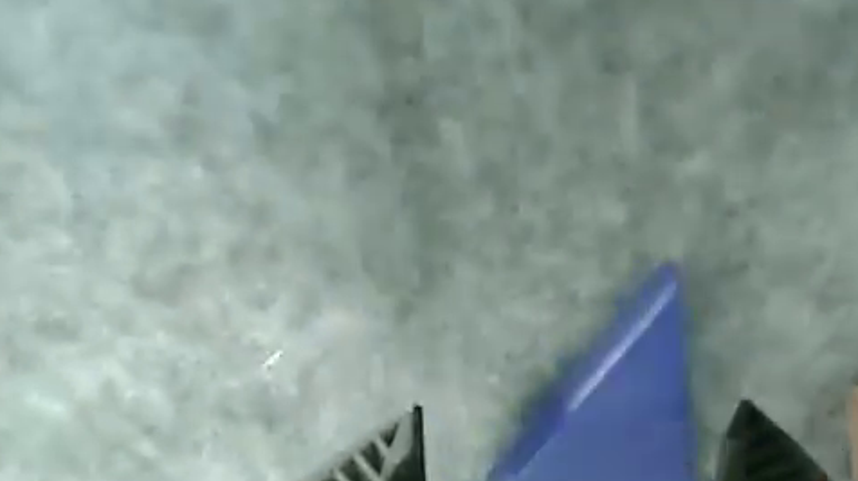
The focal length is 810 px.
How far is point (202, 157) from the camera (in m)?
0.11
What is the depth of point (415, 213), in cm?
11.4
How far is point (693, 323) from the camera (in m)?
0.12
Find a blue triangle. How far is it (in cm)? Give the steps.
Pixel: (595, 474)
Endpoints: (506, 451), (697, 439)
Size in pixels = √((697 − 506)² + (451 − 439)²) = 191 px
Actual size ≈ 3.0 cm
Distance = focal length × actual size / size in pixels = 810 × 3.0 / 191 = 12.7 cm
